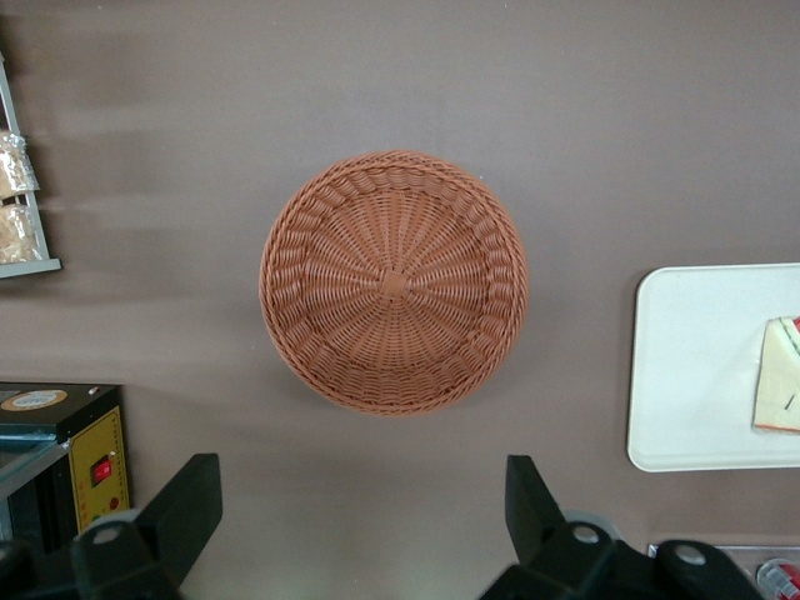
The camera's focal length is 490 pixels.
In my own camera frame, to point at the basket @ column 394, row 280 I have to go up.
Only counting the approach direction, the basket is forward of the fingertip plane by four hundred seventeen millimetres.
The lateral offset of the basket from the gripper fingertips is four millimetres to the right.
